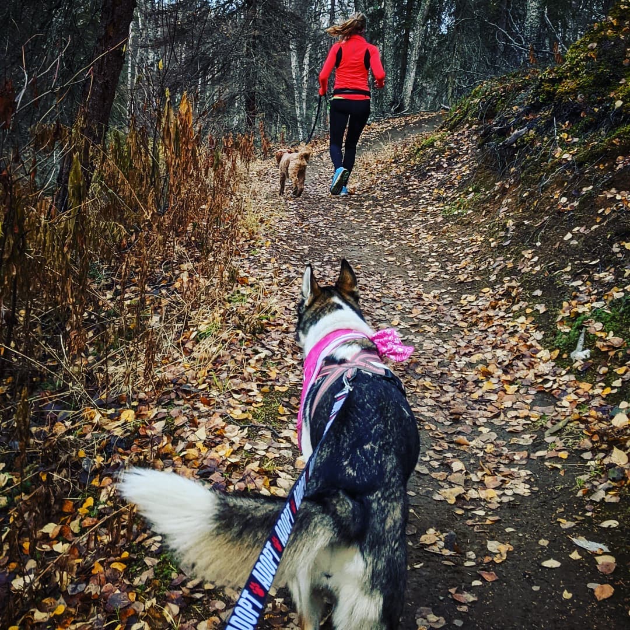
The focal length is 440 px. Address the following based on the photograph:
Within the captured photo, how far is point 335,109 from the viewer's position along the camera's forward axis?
29.7 ft

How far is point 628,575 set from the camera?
2518 mm

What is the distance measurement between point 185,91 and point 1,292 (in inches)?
158

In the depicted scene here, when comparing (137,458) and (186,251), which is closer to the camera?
(137,458)

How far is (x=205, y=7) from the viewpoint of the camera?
14.8m

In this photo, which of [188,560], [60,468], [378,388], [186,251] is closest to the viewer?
[188,560]

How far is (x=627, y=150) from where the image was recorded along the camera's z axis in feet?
18.1

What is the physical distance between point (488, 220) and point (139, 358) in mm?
5886

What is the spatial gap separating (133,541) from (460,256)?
603 centimetres

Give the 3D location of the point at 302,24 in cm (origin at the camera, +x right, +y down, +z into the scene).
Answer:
(-47, -1092, 1661)

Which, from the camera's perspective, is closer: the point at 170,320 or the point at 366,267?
the point at 170,320

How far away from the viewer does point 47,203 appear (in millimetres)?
3664

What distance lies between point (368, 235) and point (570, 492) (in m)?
6.37

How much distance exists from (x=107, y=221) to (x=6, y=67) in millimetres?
2007

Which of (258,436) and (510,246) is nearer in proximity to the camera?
(258,436)

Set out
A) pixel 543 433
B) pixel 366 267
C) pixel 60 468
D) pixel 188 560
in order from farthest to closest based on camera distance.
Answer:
pixel 366 267 → pixel 543 433 → pixel 60 468 → pixel 188 560

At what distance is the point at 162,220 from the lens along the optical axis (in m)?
5.55

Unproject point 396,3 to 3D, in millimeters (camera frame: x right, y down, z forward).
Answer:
(3778, -14371, 20344)

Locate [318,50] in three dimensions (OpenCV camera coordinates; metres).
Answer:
(0.20, -14.28, 23.83)

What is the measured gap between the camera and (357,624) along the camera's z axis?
5.65 feet

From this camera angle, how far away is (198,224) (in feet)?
20.3

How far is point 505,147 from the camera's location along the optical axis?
25.7 feet

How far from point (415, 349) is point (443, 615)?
10.3ft
